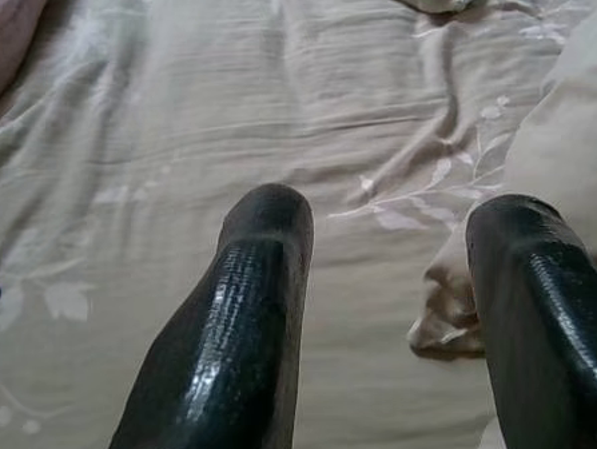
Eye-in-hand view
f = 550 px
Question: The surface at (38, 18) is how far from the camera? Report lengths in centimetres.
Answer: 59.4 centimetres.

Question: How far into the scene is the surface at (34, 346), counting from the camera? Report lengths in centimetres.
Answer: 40.2 centimetres.

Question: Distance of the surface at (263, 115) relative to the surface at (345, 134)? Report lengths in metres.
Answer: 0.081 metres.

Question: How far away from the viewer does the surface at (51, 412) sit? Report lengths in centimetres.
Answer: 37.5 centimetres.

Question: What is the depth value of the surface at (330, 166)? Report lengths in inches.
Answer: 18.3 inches.

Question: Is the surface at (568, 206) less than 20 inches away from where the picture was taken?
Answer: Yep.

